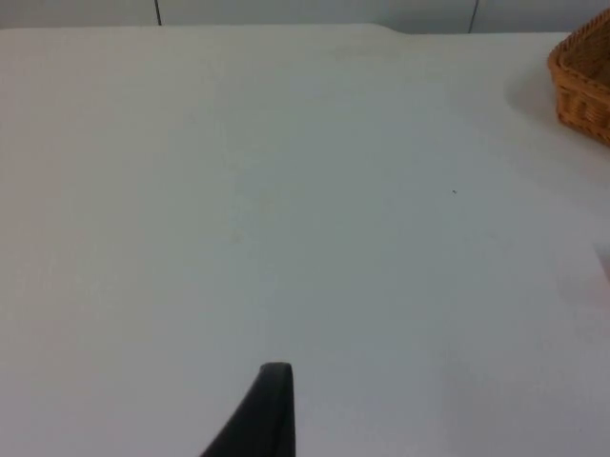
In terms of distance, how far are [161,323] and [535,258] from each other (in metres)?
0.314

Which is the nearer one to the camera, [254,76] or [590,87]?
[590,87]

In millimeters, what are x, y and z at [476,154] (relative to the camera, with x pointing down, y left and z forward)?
(-85, -168, 589)

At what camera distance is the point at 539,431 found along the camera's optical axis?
403 millimetres

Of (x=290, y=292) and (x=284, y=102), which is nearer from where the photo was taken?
(x=290, y=292)

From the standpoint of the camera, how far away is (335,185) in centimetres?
55.0

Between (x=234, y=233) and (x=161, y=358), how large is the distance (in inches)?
5.07

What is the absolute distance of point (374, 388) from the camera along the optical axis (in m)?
0.416

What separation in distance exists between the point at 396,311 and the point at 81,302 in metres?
0.244

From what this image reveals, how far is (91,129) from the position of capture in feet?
1.913

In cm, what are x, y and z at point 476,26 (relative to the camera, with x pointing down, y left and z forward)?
(-27.6, -21.7, 76.5)

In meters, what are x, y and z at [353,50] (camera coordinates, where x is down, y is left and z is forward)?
(-0.225, -0.053, 0.701)

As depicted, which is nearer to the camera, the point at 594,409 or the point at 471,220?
the point at 594,409

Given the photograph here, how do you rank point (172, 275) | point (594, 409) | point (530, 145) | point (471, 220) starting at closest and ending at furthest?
point (594, 409), point (172, 275), point (471, 220), point (530, 145)

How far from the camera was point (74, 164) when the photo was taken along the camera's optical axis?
0.550 m

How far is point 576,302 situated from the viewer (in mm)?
476

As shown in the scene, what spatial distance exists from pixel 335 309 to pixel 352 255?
0.058 m

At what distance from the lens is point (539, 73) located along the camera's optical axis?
688mm

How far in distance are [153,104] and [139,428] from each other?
35.4cm

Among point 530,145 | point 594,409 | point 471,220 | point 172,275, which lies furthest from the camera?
point 530,145

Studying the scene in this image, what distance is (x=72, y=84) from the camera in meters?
0.629

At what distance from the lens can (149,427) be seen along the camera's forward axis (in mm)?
389

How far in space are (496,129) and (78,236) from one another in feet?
1.391
